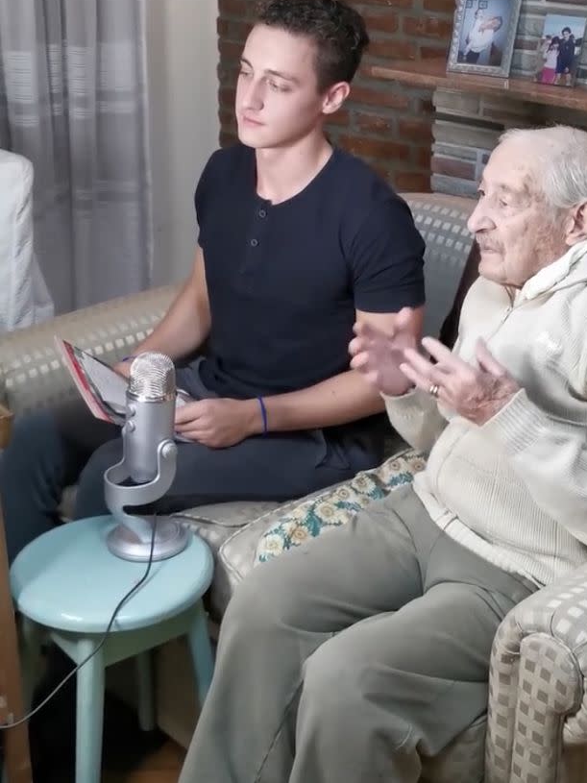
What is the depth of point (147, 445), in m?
1.59
